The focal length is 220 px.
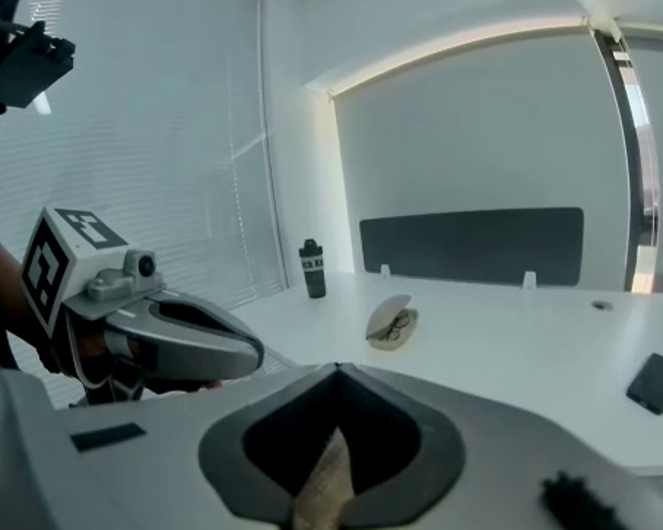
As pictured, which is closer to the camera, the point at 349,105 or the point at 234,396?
the point at 234,396

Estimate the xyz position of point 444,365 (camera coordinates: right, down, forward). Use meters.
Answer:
(0.210, 0.192, 0.368)

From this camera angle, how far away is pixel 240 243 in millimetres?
857

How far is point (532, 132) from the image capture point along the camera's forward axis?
55.1 centimetres

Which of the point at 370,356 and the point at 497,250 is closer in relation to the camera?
the point at 370,356

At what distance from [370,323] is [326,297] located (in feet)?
1.166

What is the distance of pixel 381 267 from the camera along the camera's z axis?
0.920m

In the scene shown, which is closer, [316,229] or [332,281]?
[332,281]

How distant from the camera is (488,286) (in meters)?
0.640

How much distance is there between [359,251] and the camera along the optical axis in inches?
47.60

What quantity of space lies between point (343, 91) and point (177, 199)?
3.324 ft

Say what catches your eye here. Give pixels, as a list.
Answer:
- glasses [393,324]

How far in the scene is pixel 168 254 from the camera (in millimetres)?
673

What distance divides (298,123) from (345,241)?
26.77 inches

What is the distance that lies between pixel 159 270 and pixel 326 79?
1.184 m

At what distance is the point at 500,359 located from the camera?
0.337 m

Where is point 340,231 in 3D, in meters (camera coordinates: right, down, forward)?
(0.052, -0.187, 1.211)

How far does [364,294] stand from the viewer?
77.7cm
